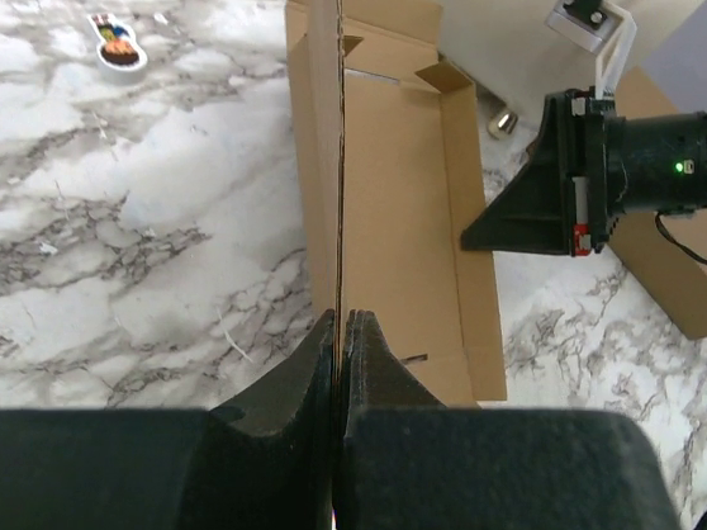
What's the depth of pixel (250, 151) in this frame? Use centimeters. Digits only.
37.0
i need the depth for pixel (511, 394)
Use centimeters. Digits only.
38.0
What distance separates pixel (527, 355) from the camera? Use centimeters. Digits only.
40.2
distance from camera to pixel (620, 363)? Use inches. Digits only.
17.4
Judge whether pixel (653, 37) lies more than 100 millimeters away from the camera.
yes
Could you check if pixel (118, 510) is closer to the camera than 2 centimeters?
no
